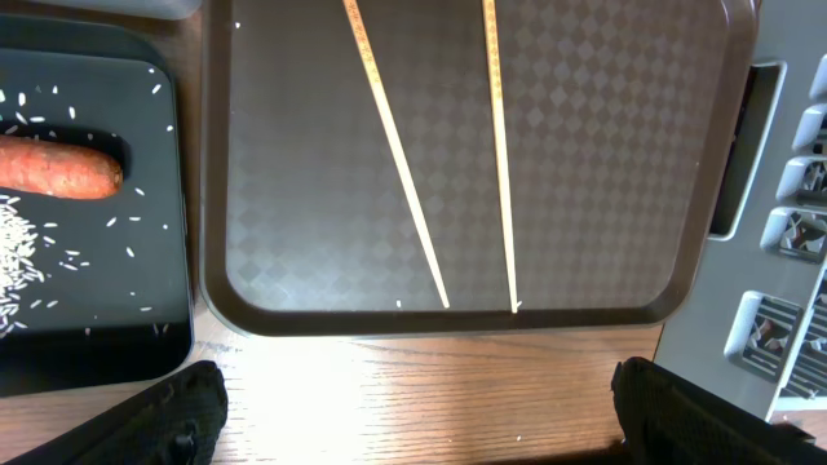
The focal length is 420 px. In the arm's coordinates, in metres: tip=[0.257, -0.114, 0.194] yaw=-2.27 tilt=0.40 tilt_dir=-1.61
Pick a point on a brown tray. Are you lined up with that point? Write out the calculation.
Brown tray: pixel (624, 70)
Where the gripper would land: (320, 221)
Error right in the picture ≈ 0.239 m
Error up in the picture ≈ 0.109 m
Picture right, in the arm's axes = (cos(yaw), sin(yaw)) = (cos(-2.27), sin(-2.27)) = (-0.644, -0.765)
Picture up, in the arm's axes = (-sin(yaw), cos(yaw)) = (0.765, -0.644)
Move = error right × picture right + error up × picture up = 0.239 × (-0.644, -0.765) + 0.109 × (0.765, -0.644) = (-0.071, -0.253) m
Target = tip + move = (0.257, -0.114) + (-0.071, -0.253) = (0.186, -0.367) m
Length of the move = √((-0.071)² + (-0.253)²) = 0.263 m
Lined up (within 0.02 m)? 0.263 ≥ 0.02, so no
